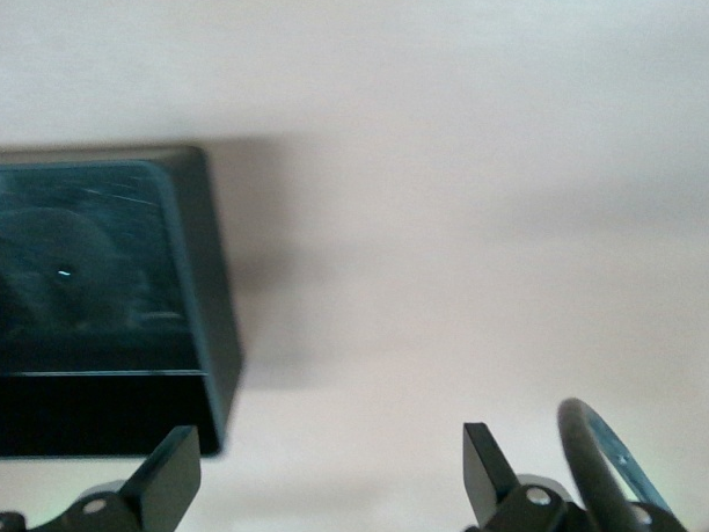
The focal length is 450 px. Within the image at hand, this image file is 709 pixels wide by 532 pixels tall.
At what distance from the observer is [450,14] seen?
31.4cm

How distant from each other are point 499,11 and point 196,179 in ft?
0.807

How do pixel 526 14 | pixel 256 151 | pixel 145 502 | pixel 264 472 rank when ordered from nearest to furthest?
pixel 145 502
pixel 526 14
pixel 256 151
pixel 264 472

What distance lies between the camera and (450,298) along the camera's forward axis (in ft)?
1.343

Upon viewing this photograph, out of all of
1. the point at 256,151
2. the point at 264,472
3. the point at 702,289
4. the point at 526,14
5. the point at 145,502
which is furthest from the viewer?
the point at 264,472

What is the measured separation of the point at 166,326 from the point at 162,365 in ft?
0.140

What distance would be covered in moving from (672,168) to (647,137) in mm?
36

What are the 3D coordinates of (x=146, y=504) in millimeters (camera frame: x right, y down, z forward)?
(-53, 61, 115)

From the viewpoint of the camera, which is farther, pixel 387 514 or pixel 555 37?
pixel 387 514

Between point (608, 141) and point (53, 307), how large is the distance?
49.0 centimetres

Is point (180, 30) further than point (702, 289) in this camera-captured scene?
No

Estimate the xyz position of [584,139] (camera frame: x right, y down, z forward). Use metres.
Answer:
(0.179, -0.098, 0.344)

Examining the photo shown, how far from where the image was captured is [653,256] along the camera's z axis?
38.2 centimetres

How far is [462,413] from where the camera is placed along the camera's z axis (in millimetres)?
465

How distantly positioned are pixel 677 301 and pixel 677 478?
232 millimetres

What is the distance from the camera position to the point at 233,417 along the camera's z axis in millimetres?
483

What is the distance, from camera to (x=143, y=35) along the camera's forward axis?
329mm

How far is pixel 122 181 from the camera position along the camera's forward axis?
1.152ft

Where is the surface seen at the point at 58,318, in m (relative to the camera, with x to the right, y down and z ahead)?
(-0.268, 0.047, 0.406)

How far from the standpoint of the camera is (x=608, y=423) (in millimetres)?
461

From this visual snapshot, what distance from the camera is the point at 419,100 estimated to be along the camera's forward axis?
0.339m

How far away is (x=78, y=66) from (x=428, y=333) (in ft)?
1.192

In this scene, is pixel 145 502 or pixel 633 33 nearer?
pixel 145 502
